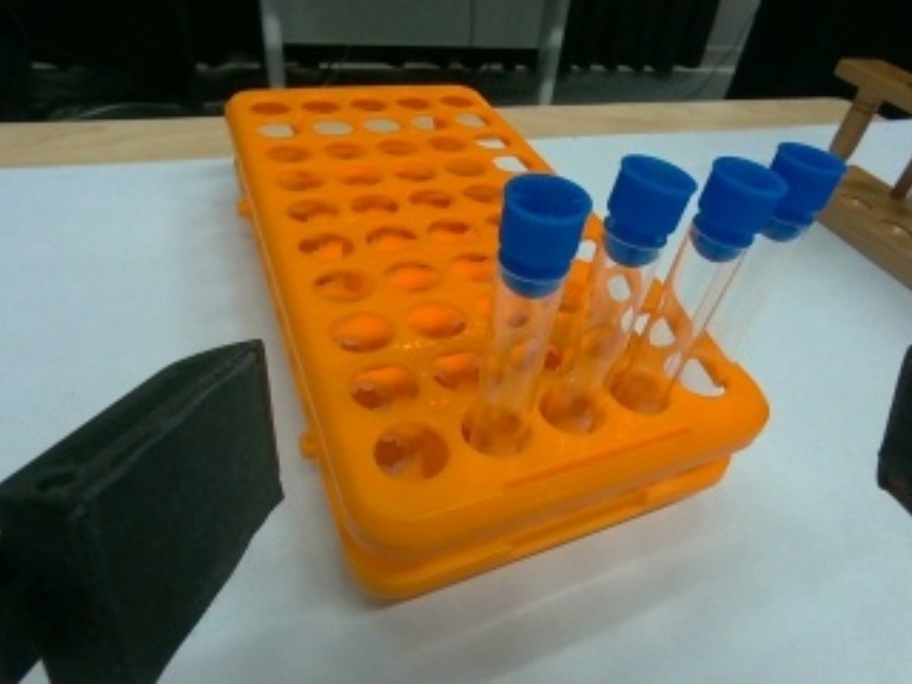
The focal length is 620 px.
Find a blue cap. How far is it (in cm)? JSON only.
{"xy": [545, 206], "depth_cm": 11.5}
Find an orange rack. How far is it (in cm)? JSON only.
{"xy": [377, 166], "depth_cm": 25.1}
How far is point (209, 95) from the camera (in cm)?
175.3
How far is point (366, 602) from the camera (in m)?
0.169
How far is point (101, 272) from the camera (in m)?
0.250
